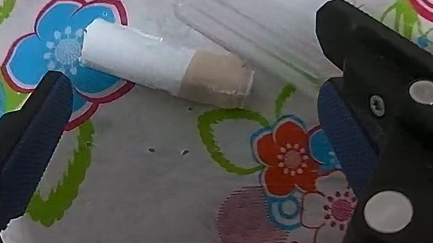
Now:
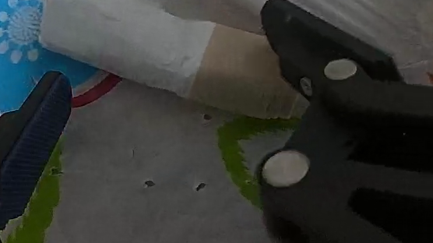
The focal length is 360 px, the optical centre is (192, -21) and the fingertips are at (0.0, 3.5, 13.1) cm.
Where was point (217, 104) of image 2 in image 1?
[198, 100]
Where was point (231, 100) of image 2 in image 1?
[208, 97]
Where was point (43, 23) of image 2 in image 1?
[84, 49]
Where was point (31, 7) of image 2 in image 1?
[71, 39]
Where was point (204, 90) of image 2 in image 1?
[189, 91]
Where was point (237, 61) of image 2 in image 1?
[213, 72]
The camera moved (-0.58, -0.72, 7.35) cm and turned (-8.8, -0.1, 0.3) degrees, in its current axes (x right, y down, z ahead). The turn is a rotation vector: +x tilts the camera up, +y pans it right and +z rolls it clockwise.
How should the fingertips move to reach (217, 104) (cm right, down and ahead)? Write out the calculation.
In image 1: (198, 100)
Lens distortion: small
With the camera's turn undone = (198, 100) rotated by (8.8, 0.1, -0.3) degrees = (199, 41)
Disparity in y = 41 - 104 = -63 px
Pixels from centre = 41 - (-21) = 62 px
Depth = (focal length · move down - pixels from centre · move ahead) / disparity = (360 · (-0.72) - 62 · 7.35) / (-63) = (-259.2 - 455.7) / (-63) = -714.9 / (-63) = 11.3 cm
Right of the camera ≈ 0.8 cm
Down from the camera ≈ 4.1 cm
From the fingertips = (right, down, depth) - fingertips = (0.8, 4.1, 11.3) - (0.0, 3.5, 13.1) = (0.8, 0.6, -1.8) cm
Would closing now pinch that exact spot? yes
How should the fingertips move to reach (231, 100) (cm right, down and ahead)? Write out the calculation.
In image 1: (208, 97)
Lens distortion: small
With the camera's turn undone = (208, 97) rotated by (8.8, 0.1, -0.3) degrees = (208, 38)
Disparity in y = 38 - 100 = -62 px
Pixels from centre = 38 - (-21) = 59 px
Depth = (focal length · move down - pixels from centre · move ahead) / disparity = (360 · (-0.72) - 59 · 7.35) / (-62) = (-259.2 - 433.65) / (-62) = -692.85 / (-62) = 11.2 cm
Right of the camera ≈ 1.3 cm
Down from the camera ≈ 3.9 cm
From the fingertips = (right, down, depth) - fingertips = (1.3, 3.9, 11.2) - (0.0, 3.5, 13.1) = (1.3, 0.4, -1.9) cm
Would closing now pinch that exact spot? yes
